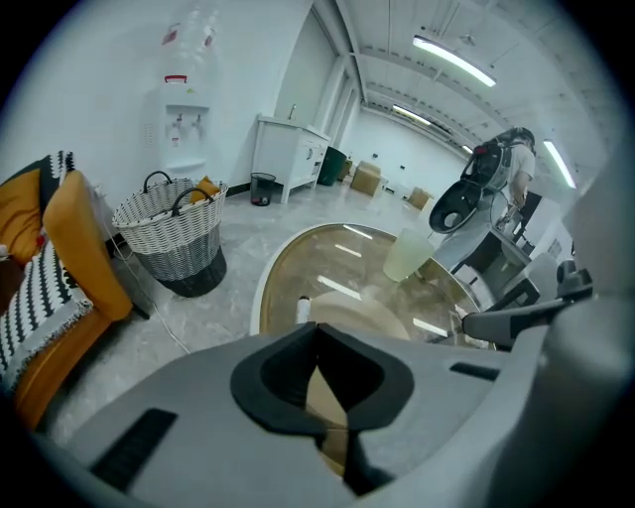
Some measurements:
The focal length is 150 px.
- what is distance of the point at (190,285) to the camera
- roughly 0.51 meters
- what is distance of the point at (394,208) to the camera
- roughly 3.06 meters
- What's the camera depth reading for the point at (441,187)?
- roughly 4.31 meters
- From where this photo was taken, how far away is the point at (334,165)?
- roughly 2.36 meters
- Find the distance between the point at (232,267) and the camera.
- roughly 0.74 meters
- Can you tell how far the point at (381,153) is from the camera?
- roughly 4.66 meters
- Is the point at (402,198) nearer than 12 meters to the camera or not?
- yes
